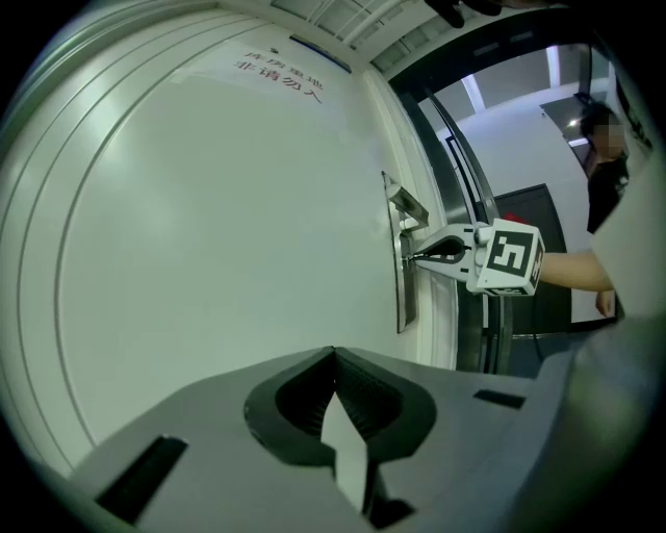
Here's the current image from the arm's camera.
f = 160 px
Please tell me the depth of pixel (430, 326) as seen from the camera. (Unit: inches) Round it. 12 inches
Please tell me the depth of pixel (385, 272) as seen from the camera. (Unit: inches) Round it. 10 inches
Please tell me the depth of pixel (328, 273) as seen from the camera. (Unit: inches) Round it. 7 inches
